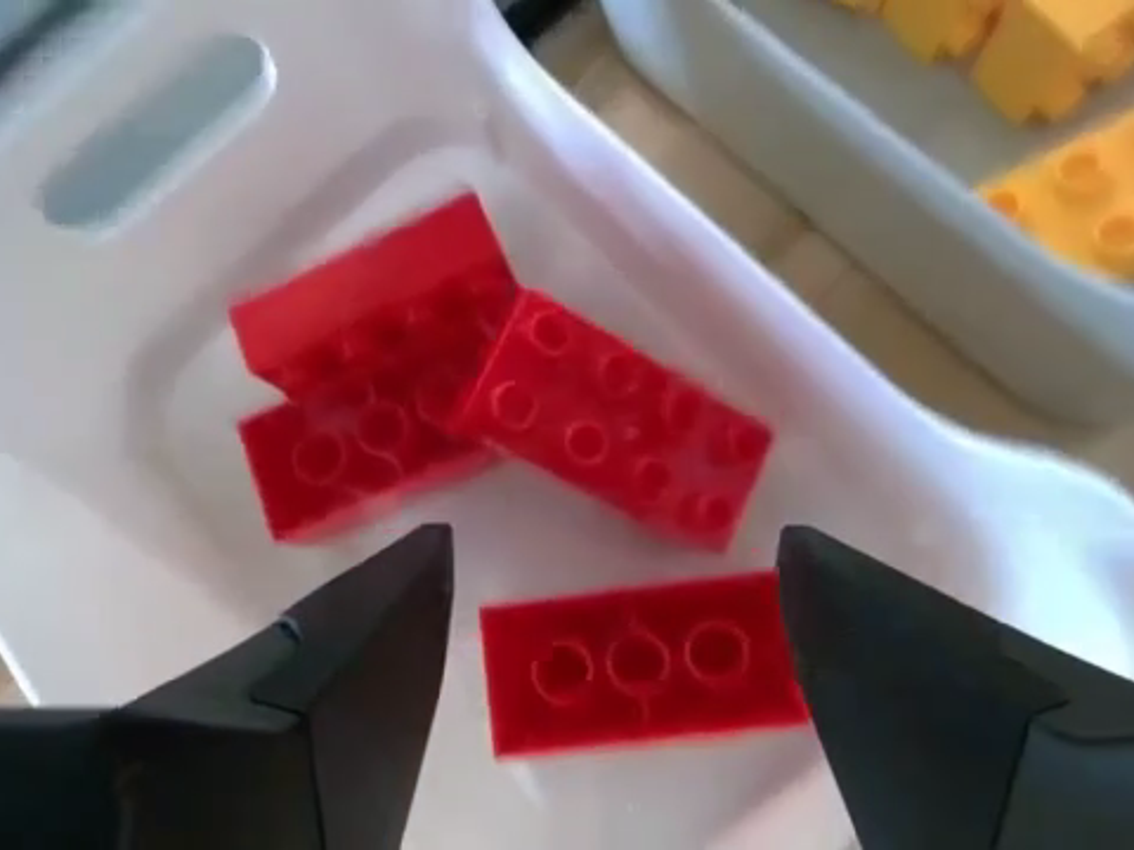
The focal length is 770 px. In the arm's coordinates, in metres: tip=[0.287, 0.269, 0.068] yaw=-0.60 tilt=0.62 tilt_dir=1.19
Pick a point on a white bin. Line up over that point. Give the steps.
White bin: pixel (46, 388)
Where the gripper would land: (648, 585)
Offset right in the image: about -0.140 m
Offset up in the image: about 0.046 m
Image right, in the arm's axes = (cos(yaw), sin(yaw)) = (cos(-0.60), sin(-0.60)) = (0.825, -0.565)
Image up, in the arm's axes = (-sin(yaw), cos(yaw)) = (0.565, 0.825)
Move = offset right * image right + offset up * image up = -0.140 * (0.825, -0.565) + 0.046 * (0.565, 0.825) = (-0.090, 0.117) m
Goal = tip + move = (0.287, 0.269) + (-0.090, 0.117) = (0.197, 0.386) m
Distance to move = sqrt((-0.090)^2 + 0.117^2) = 0.148 m
Lined up already (within 0.02 m)? 0.148 >= 0.02, so no
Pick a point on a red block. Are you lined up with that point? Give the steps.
Red block: pixel (655, 662)
Where the gripper would land: (648, 585)
Offset right in the image: about 0.001 m
Offset up in the image: about -0.015 m
Image right, in the arm's axes = (cos(yaw), sin(yaw)) = (cos(-0.60), sin(-0.60)) = (0.825, -0.565)
Image up, in the arm's axes = (-sin(yaw), cos(yaw)) = (0.565, 0.825)
Move = offset right * image right + offset up * image up = 0.001 * (0.825, -0.565) + (-0.015) * (0.565, 0.825) = (-0.008, -0.013) m
Goal = tip + move = (0.287, 0.269) + (-0.008, -0.013) = (0.279, 0.256) m
Distance to move = sqrt((-0.008)^2 + (-0.013)^2) = 0.015 m
Lined up (within 0.02 m)? 0.015 < 0.02, so yes
